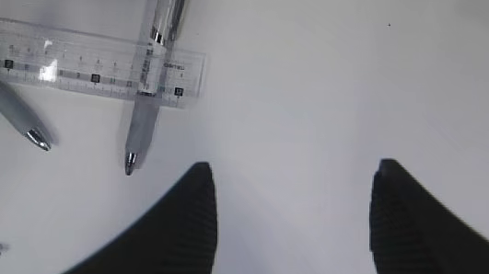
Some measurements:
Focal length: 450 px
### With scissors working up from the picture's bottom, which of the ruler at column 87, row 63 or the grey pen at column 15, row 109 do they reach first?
the grey pen

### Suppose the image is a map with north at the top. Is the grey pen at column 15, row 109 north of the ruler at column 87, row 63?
no

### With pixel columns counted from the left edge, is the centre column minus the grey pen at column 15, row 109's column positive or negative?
positive

